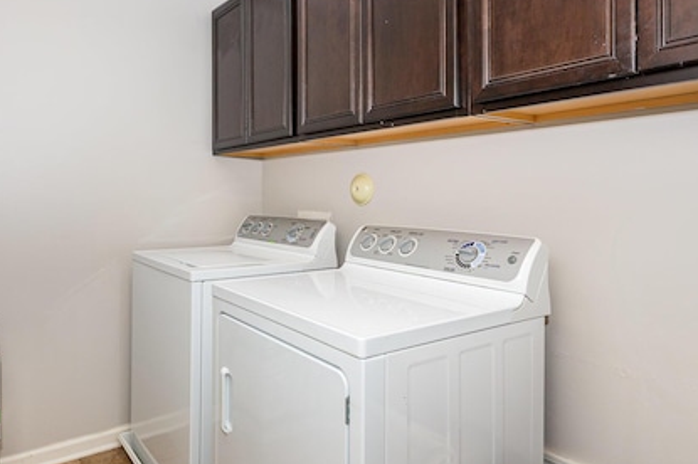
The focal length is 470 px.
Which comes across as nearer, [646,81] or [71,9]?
[646,81]

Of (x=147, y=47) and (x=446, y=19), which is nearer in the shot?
(x=446, y=19)

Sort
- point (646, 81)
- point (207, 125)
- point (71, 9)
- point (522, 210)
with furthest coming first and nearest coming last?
point (207, 125) → point (71, 9) → point (522, 210) → point (646, 81)

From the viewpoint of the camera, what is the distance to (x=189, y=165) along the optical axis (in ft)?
8.24

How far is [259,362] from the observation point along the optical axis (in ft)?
4.33

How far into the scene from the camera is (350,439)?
1.05 meters

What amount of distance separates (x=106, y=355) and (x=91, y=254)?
1.73 feet

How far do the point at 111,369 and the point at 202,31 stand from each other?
74.5 inches

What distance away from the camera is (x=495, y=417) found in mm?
1315

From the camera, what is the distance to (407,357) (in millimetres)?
1109

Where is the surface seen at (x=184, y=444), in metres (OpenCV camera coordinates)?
(-0.64, 0.81, 1.77)

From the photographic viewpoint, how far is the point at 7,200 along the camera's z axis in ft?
6.39

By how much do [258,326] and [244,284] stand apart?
0.25 meters

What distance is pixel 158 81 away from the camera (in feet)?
7.73

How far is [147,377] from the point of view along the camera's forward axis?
82.1 inches

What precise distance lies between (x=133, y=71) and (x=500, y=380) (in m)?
2.16

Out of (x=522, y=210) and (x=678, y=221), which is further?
(x=522, y=210)

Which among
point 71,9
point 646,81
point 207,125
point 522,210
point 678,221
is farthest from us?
point 207,125

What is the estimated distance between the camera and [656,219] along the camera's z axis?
1.33m

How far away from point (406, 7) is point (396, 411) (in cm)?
116

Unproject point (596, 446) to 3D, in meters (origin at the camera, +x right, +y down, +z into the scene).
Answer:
(0.69, 0.60, 1.50)

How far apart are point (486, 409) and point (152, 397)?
1457 mm

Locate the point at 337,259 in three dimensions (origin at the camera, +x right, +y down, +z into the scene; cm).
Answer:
(-7, 12, 220)
